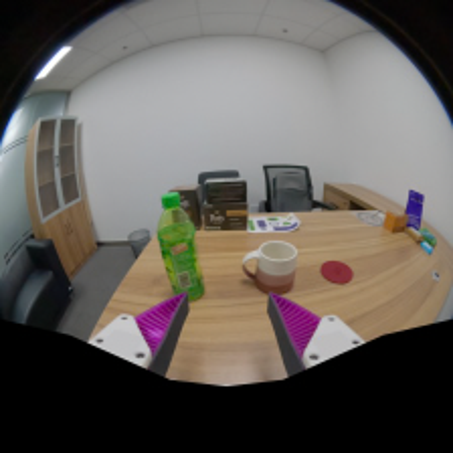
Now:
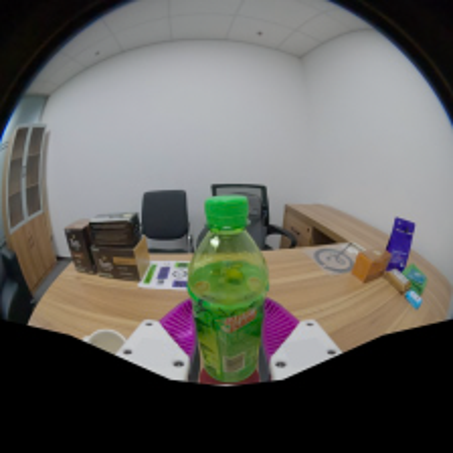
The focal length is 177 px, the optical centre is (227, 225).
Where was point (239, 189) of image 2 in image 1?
[283, 169]
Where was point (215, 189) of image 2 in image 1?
[266, 169]
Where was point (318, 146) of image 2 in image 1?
[347, 132]
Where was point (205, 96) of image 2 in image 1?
[243, 86]
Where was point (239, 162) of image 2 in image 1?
[280, 146]
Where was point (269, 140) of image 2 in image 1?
[305, 126]
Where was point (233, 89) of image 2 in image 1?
[268, 80]
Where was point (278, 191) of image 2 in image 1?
[314, 171]
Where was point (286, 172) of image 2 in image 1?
[321, 155]
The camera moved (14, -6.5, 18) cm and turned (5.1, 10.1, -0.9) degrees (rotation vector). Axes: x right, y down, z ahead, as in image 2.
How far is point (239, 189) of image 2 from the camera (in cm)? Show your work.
Same point in image 1: (283, 169)
Lens distortion: too large to triangulate
Depth by eye ≈ 132.8 cm
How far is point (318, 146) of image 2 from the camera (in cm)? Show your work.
Same point in image 1: (347, 132)
Lens distortion: too large to triangulate
Depth by eye ≈ 149.1 cm
